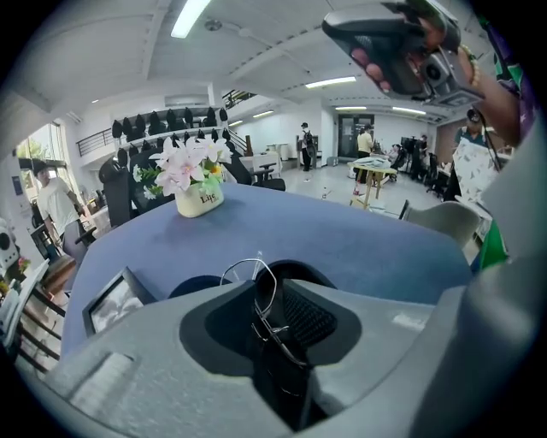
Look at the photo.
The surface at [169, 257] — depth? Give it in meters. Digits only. 0.187
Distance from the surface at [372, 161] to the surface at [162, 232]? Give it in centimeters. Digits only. 175.5
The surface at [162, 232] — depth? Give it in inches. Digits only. 10.0
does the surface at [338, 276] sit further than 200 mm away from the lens No.
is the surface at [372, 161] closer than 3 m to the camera Yes.
